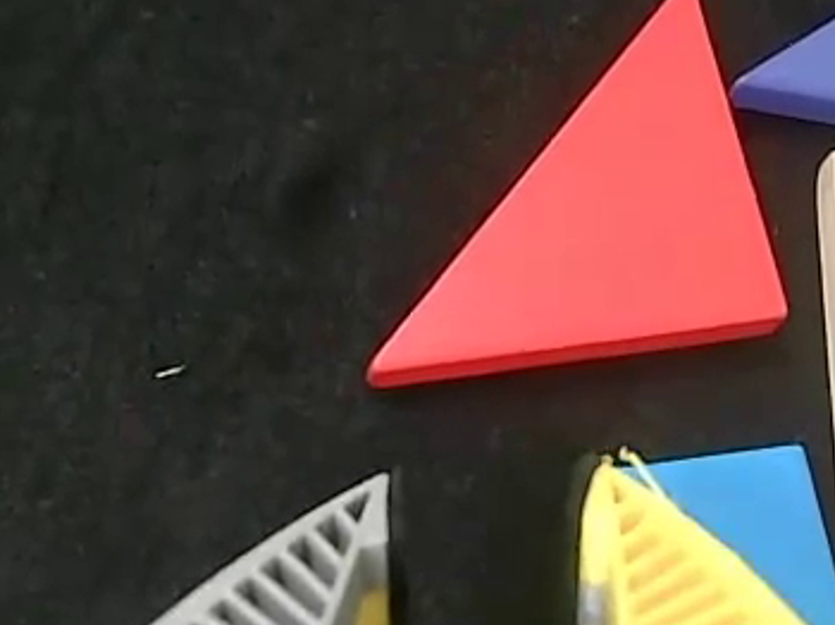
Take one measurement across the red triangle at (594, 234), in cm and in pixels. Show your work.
Real size ~ 4.1 cm
Edges: (524, 176), (723, 340)
Size in the image = sqrt((723 - 524)**2 + (340 - 176)**2) = 258 px
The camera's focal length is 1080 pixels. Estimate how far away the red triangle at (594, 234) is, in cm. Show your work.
Depth = focal length * real size / size in the image = 1080 * 4.1 / 258 = 17.2 cm
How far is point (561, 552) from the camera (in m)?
0.164
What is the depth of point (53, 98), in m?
0.186
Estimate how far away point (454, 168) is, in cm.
18.6
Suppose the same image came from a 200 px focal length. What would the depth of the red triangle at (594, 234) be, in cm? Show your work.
Depth = focal length * real size / size in the image = 200 * 4.1 / 258 = 3.2 cm
